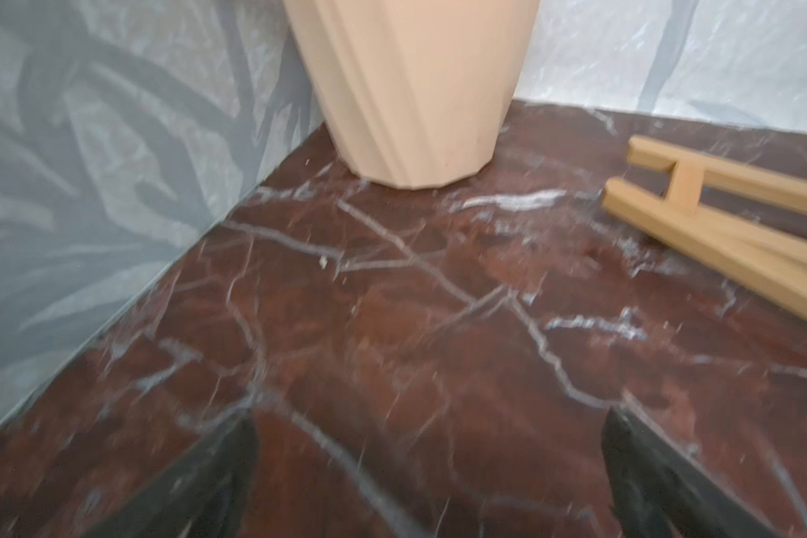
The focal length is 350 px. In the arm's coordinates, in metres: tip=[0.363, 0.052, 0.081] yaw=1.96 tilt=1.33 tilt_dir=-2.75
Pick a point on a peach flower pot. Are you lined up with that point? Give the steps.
Peach flower pot: pixel (412, 57)
Going straight down, the gripper lands at: (431, 503)
Gap right in the image ≈ -0.009 m
Gap up in the image ≈ 0.179 m
Image right, in the arm's axes = (cos(yaw), sin(yaw)) = (cos(1.96), sin(1.96)) = (-0.379, 0.925)
Image up, in the arm's axes = (-sin(yaw), cos(yaw)) = (-0.925, -0.379)
Move = gap right × image right + gap up × image up = -0.009 × (-0.379, 0.925) + 0.179 × (-0.925, -0.379) = (-0.162, -0.076) m
Target = tip + move = (0.363, 0.052) + (-0.162, -0.076) = (0.201, -0.024) m
Distance to move = √((-0.162)² + (-0.076)²) = 0.179 m
Lined up (within 0.02 m)? 0.179 ≥ 0.02, so no
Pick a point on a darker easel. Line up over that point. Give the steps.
Darker easel: pixel (770, 238)
Going straight down, the gripper lands at: (431, 503)
Gap right in the image ≈ 0.226 m
Gap up in the image ≈ 0.130 m
Image right, in the arm's axes = (cos(yaw), sin(yaw)) = (cos(1.96), sin(1.96)) = (-0.379, 0.925)
Image up, in the arm's axes = (-sin(yaw), cos(yaw)) = (-0.925, -0.379)
Move = gap right × image right + gap up × image up = 0.226 × (-0.379, 0.925) + 0.130 × (-0.925, -0.379) = (-0.206, 0.160) m
Target = tip + move = (0.363, 0.052) + (-0.206, 0.160) = (0.157, 0.212) m
Distance to move = √((-0.206)² + 0.160²) = 0.261 m
Lined up before the move (within 0.02 m)? 0.261 ≥ 0.02, so no
